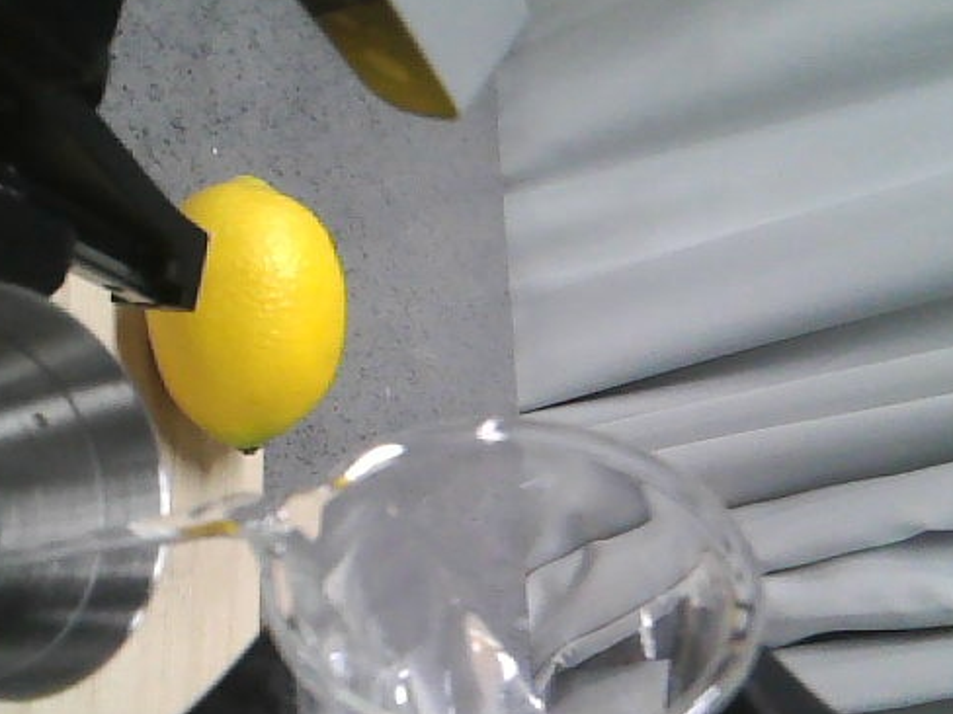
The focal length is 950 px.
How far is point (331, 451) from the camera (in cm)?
45.4
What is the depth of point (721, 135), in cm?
74.2
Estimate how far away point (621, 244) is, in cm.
72.6
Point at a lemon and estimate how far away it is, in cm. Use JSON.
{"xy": [250, 359], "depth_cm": 29.2}
